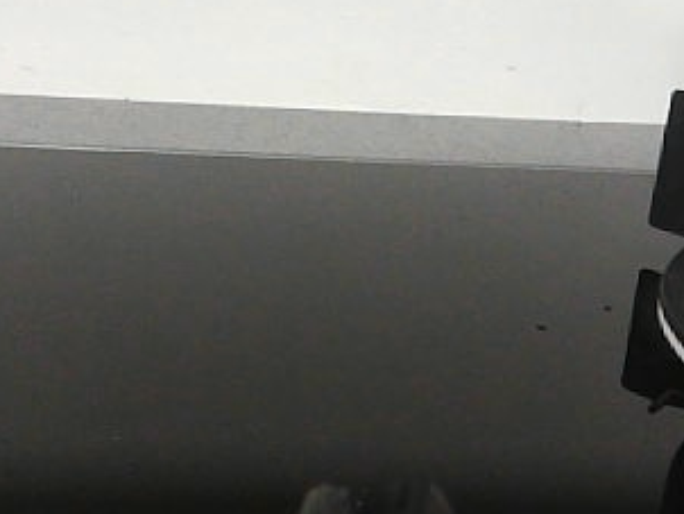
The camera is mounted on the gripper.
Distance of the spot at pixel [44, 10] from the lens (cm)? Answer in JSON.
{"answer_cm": 54.5}
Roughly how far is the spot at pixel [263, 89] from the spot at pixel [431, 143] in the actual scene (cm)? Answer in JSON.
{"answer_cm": 9.6}
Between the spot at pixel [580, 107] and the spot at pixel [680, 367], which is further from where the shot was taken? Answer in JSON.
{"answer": "spot at pixel [580, 107]"}
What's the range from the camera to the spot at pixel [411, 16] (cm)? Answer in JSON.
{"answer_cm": 55.1}
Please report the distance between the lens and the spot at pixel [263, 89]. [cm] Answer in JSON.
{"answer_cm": 56.5}
